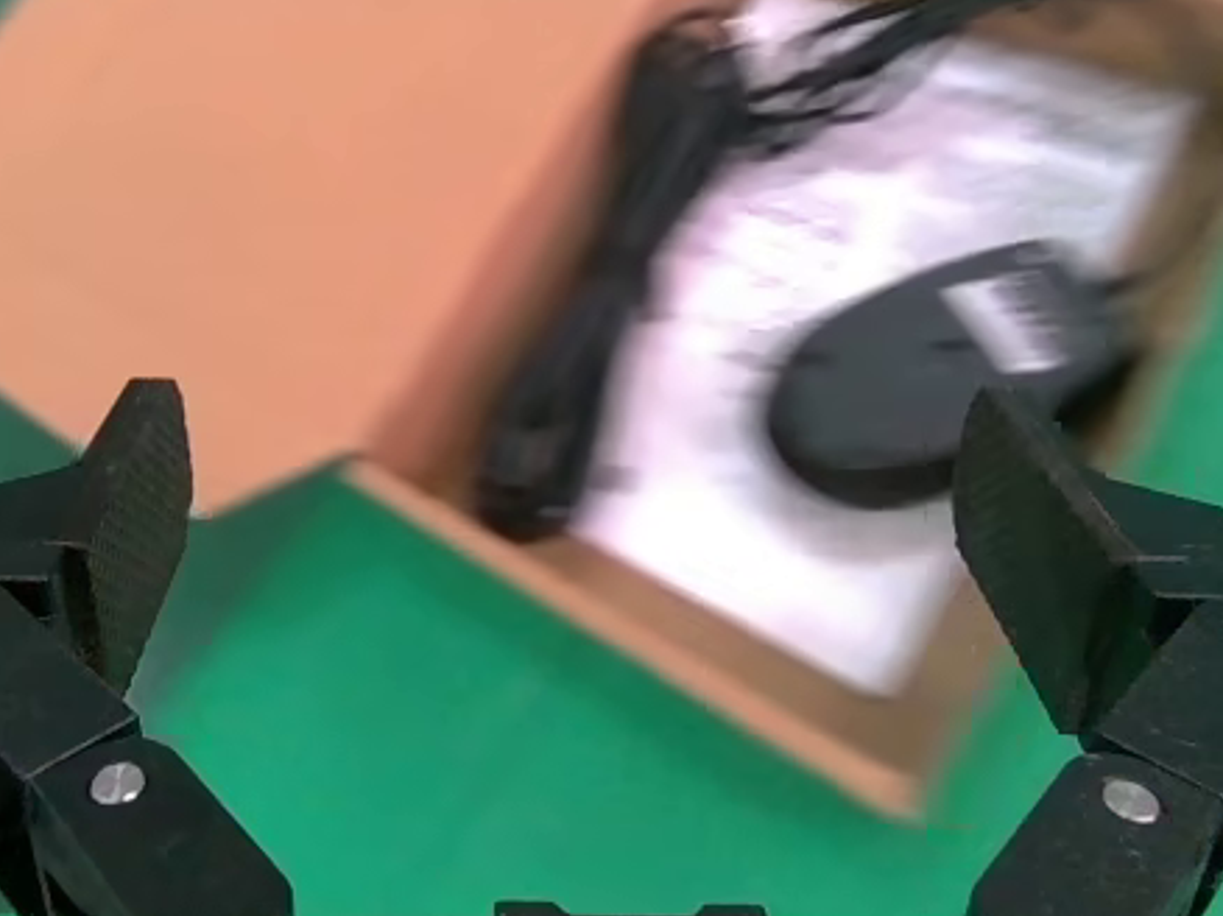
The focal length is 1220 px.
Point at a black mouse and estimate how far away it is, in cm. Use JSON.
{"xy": [992, 319], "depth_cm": 33.9}
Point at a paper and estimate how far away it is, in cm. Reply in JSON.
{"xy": [1023, 143], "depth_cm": 37.4}
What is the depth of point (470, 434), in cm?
40.1
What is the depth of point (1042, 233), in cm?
36.2
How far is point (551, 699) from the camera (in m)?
0.364
